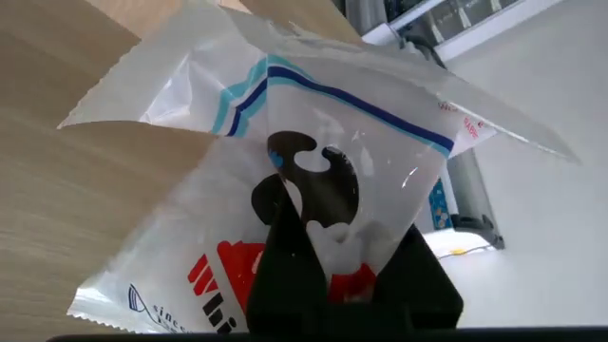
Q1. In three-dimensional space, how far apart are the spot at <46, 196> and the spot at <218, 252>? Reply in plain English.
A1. Taking depth into account, the spot at <46, 196> and the spot at <218, 252> are 33.5 cm apart.

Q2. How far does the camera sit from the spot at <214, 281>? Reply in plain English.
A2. The spot at <214, 281> has a depth from the camera of 10.9 cm.

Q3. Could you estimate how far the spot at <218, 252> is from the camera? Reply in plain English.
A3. The range from the camera to the spot at <218, 252> is 11.0 cm.

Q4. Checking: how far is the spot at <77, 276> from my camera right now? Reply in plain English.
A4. Looking through the camera, the spot at <77, 276> is about 35.7 cm away.

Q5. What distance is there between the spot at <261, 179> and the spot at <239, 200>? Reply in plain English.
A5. The actual distance between the spot at <261, 179> and the spot at <239, 200> is close to 1.1 cm.

